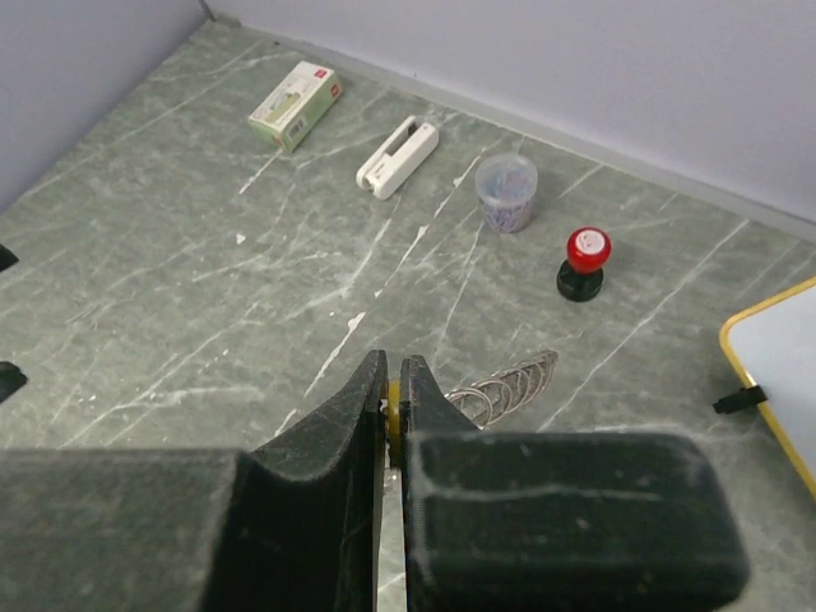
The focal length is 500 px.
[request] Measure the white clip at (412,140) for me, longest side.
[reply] It measures roughly 0.102 m.
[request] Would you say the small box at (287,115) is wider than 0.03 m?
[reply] yep
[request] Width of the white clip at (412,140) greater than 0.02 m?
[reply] yep
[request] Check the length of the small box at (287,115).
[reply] I'd put the small box at (287,115) at 0.117 m.
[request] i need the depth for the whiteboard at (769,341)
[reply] Roughly 0.388 m from the viewpoint.
